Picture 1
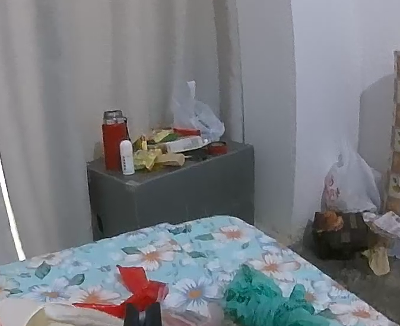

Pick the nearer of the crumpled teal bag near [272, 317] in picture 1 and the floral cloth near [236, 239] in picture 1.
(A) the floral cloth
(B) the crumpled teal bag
B
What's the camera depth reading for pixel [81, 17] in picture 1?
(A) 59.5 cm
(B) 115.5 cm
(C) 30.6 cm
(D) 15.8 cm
B
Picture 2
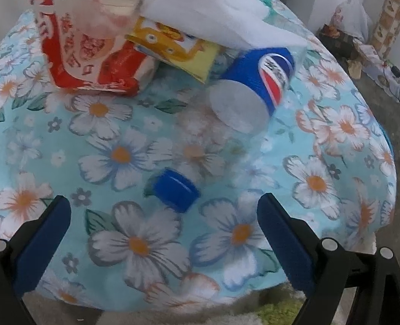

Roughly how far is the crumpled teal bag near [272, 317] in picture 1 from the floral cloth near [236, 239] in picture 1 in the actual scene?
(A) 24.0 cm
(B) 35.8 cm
A
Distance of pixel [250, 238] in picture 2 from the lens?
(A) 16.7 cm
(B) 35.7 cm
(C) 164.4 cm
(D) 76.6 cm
A
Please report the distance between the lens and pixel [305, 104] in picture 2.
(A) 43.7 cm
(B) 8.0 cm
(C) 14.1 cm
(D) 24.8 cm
D
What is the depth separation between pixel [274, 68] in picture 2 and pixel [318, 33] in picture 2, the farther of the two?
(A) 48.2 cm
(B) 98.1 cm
B
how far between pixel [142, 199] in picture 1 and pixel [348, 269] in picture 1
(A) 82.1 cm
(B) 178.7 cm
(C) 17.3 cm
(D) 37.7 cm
A
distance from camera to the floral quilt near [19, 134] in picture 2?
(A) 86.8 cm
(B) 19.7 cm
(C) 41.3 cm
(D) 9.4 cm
B
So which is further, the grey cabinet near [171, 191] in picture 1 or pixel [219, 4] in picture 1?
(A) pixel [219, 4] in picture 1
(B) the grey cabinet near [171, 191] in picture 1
A
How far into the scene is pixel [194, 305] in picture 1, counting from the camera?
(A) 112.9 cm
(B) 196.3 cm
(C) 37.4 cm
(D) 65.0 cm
C
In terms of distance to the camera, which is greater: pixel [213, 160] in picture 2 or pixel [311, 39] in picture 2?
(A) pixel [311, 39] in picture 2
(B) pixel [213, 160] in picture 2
A
